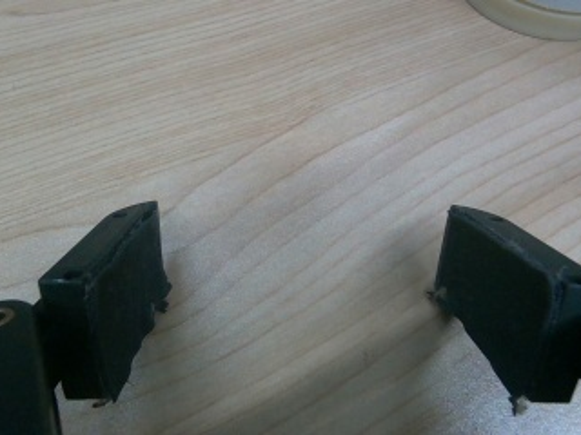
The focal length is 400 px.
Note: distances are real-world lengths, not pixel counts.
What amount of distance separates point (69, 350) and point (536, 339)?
77 millimetres

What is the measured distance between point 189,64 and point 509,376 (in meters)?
0.130

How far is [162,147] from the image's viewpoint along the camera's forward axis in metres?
0.122

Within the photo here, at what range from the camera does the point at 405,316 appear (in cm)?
10.4

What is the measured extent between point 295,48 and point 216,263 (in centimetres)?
8.7

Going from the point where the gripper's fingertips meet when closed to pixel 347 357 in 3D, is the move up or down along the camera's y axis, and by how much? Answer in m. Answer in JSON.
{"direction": "down", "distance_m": 0.027}

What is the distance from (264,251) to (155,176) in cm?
4.1

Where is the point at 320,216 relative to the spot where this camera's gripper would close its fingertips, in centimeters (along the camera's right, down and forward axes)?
(0.6, -0.8, 0.1)

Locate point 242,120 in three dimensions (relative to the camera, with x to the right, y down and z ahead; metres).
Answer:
(-0.016, -0.032, 0.128)

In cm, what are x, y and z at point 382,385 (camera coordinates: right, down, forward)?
(2.2, 4.1, 9.6)

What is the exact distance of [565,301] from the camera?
2.58 inches

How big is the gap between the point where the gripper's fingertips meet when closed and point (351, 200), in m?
0.020

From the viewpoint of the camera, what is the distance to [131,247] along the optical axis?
0.236 feet

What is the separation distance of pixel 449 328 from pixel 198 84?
0.356 ft

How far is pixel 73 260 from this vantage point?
0.062 metres

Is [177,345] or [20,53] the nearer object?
[177,345]

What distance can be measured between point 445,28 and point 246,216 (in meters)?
0.109

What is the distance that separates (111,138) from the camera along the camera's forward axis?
0.122 metres

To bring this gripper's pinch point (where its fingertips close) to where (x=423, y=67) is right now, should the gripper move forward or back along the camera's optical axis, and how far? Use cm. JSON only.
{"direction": "forward", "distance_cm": 3.0}

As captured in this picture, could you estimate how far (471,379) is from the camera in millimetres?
98

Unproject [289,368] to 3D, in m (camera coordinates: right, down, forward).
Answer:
(0.000, 0.037, 0.096)

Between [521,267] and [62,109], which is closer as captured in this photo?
[521,267]

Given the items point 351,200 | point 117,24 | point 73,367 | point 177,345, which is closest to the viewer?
point 73,367

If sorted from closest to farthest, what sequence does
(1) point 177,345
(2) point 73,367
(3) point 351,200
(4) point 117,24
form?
(2) point 73,367 → (1) point 177,345 → (3) point 351,200 → (4) point 117,24

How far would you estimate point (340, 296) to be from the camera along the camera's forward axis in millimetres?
105

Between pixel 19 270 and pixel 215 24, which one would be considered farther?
pixel 215 24

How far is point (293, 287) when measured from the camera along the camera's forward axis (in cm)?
10.5
